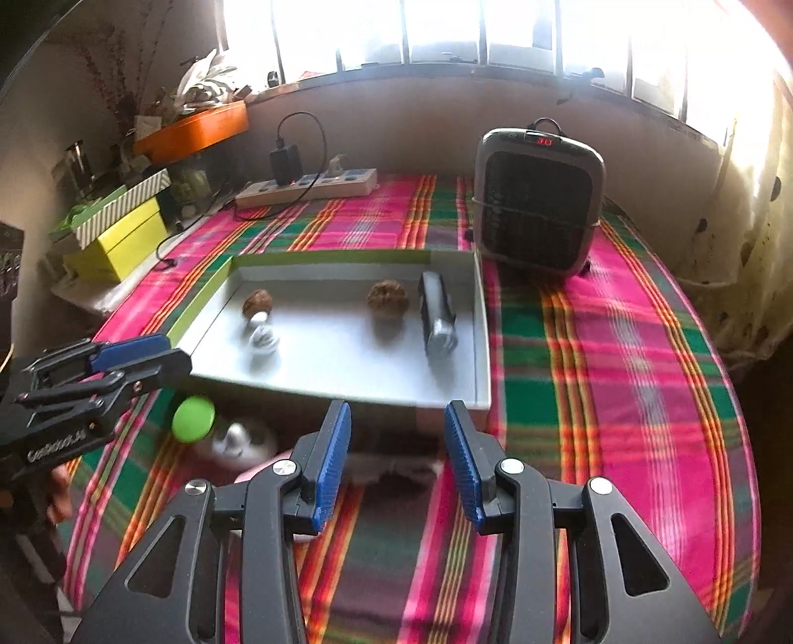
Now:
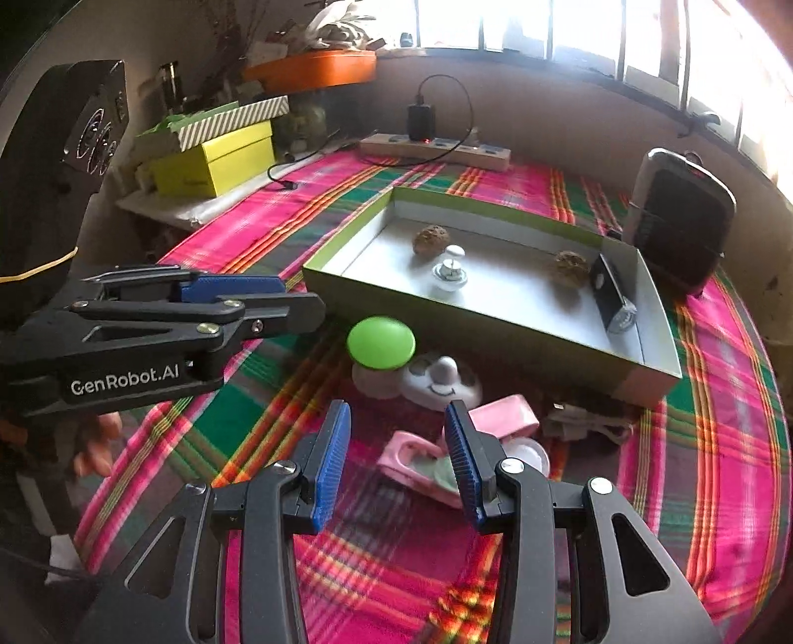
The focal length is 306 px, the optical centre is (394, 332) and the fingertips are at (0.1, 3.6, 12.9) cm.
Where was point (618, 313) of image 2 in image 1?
[429, 341]
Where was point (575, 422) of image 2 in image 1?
[366, 468]
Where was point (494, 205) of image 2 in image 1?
[329, 246]
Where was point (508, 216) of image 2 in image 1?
[335, 257]
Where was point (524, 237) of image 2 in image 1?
[355, 273]
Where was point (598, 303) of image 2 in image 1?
[423, 328]
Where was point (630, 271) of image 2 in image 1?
[472, 277]
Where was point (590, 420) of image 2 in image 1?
[384, 464]
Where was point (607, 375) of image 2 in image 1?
[394, 420]
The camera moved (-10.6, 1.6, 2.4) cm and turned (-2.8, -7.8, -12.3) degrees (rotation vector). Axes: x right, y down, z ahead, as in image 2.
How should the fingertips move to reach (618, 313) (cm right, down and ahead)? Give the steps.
In image 1: (429, 341)
Lens distortion: too large to triangulate
Depth ~ 16.8 cm
Right of the camera ~ 15.4 cm
Down from the camera ~ -1.3 cm
Offset = (right, down, depth) - fingertips = (15.4, -1.3, 16.8) - (0.1, 3.6, 12.9) = (15.3, -4.9, 3.9) cm
Between the fingers? no
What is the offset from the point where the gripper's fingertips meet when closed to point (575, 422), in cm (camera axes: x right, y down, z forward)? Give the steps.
In image 1: (366, 468)
Lens distortion: too large to triangulate
Depth ~ 13.5 cm
Right of the camera ~ 9.5 cm
Down from the camera ~ 4.7 cm
Offset = (right, down, depth) - fingertips = (9.5, 4.7, 13.5) - (0.1, 3.6, 12.9) = (9.4, 1.1, 0.6) cm
Between the fingers? no
